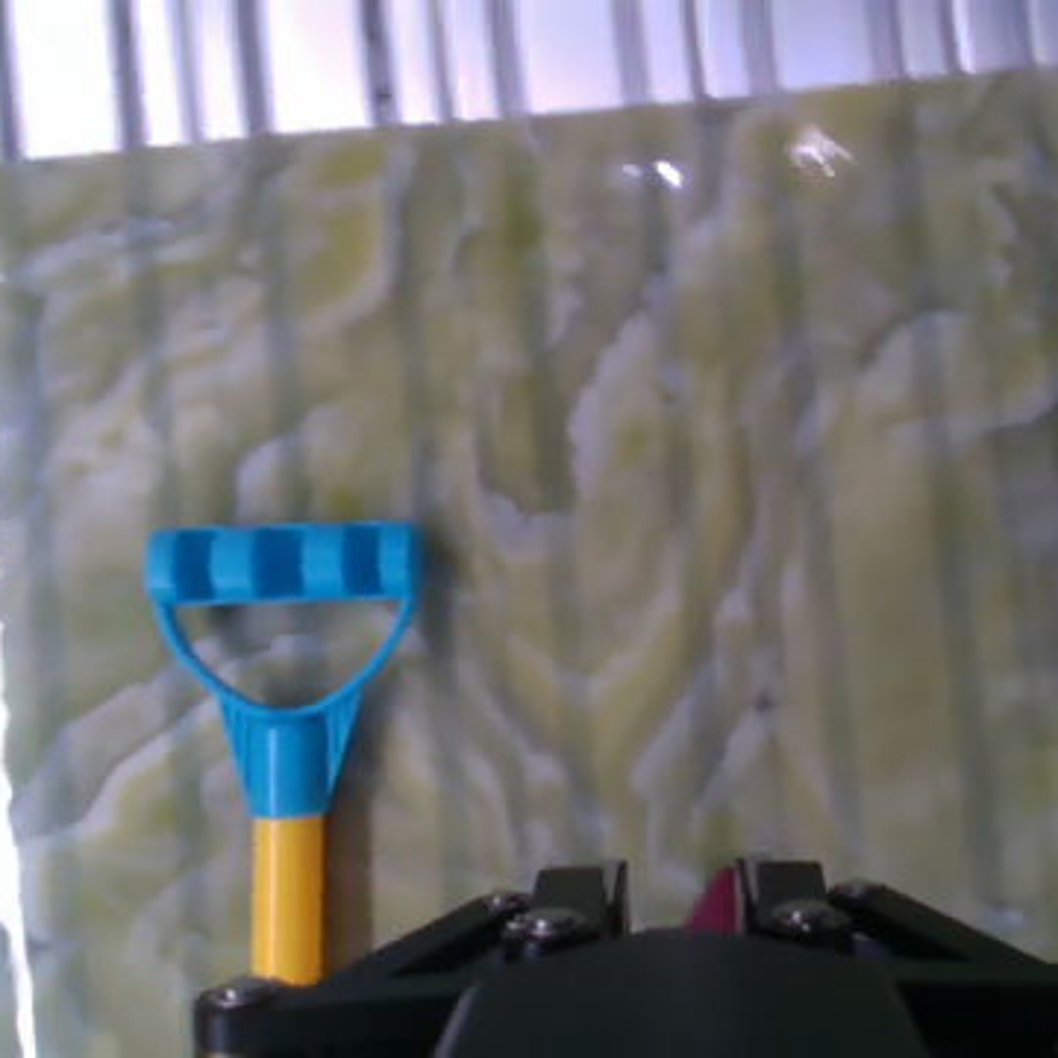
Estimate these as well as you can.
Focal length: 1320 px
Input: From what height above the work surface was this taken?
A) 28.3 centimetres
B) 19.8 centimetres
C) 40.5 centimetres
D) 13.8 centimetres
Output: C
